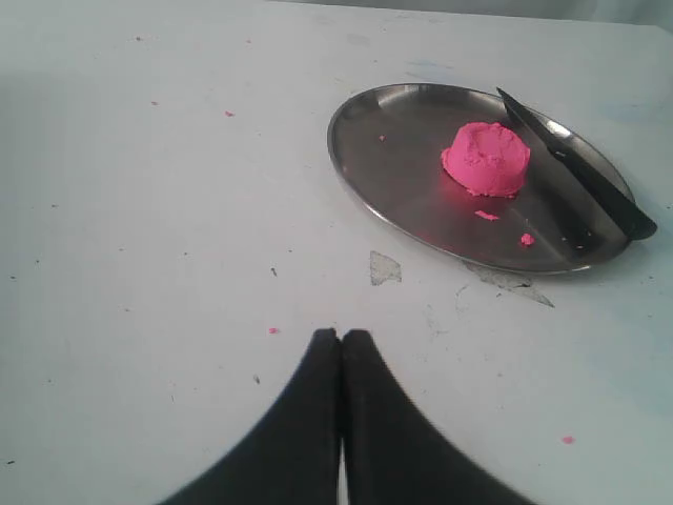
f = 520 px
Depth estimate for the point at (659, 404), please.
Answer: It's about 299 millimetres away.
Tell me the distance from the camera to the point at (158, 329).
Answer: Close to 282 millimetres.
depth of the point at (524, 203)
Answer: Maybe 422 millimetres.
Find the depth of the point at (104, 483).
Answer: Somewhere near 223 millimetres.
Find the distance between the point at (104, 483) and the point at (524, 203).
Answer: It comes to 346 millimetres.
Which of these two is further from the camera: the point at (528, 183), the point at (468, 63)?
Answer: The point at (468, 63) is further away.
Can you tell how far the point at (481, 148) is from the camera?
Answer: It's roughly 422 millimetres from the lens.
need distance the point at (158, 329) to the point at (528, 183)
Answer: The distance is about 320 millimetres.
